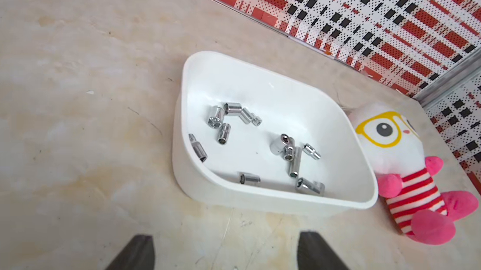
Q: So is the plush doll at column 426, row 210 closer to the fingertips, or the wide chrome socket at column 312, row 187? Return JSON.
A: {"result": "wide chrome socket"}
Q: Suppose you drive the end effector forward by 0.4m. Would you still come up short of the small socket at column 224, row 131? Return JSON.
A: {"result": false}
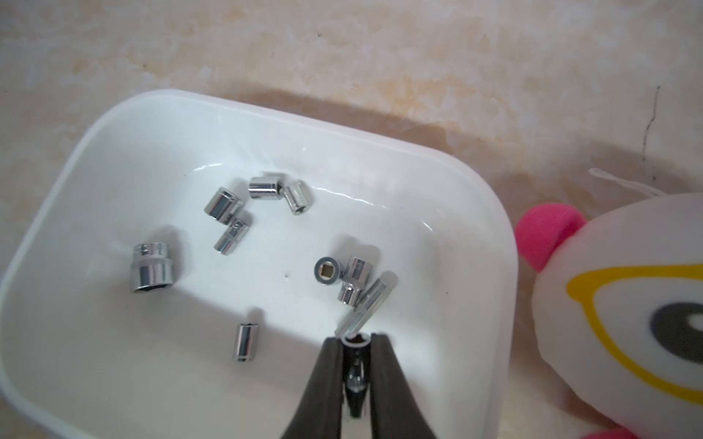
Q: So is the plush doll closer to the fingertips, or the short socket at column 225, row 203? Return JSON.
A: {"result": "plush doll"}
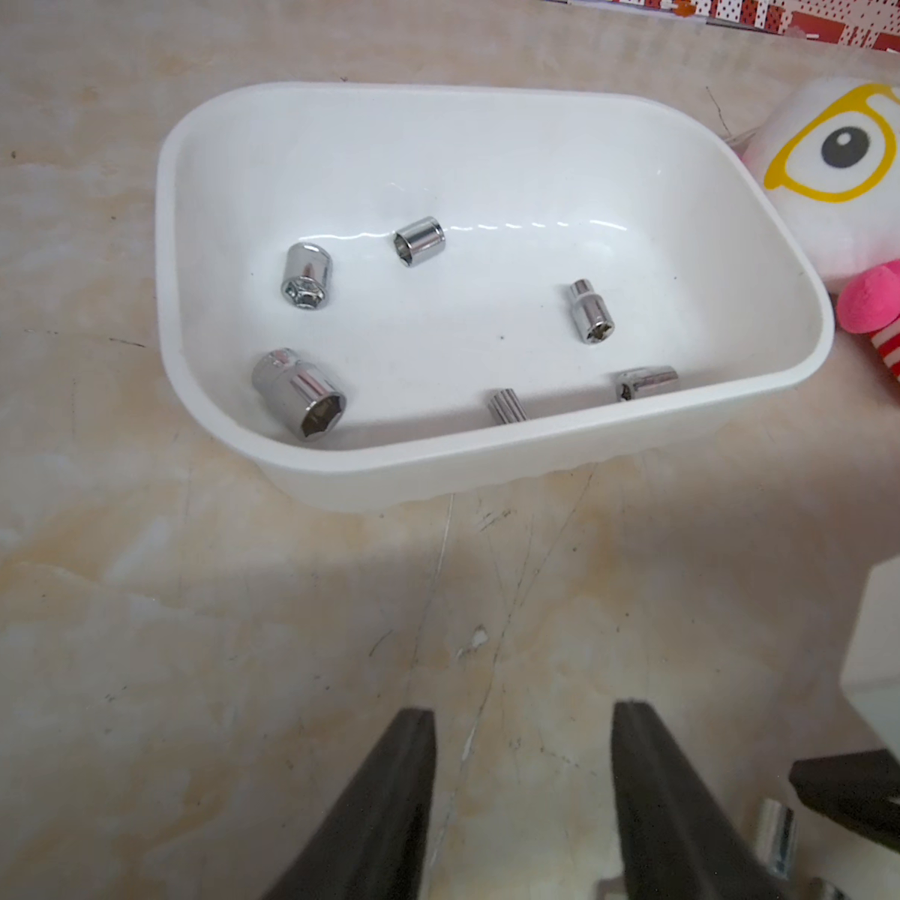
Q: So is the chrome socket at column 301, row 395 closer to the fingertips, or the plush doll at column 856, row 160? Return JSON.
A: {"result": "chrome socket"}
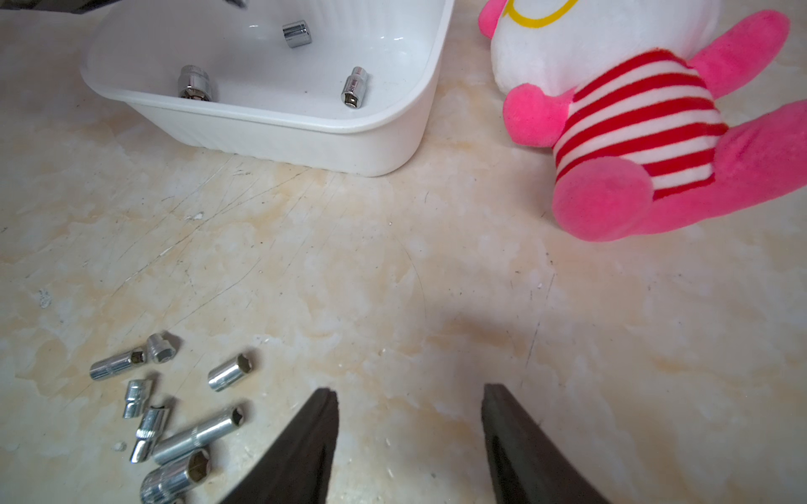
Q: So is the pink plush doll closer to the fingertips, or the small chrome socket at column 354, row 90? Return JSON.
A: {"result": "pink plush doll"}
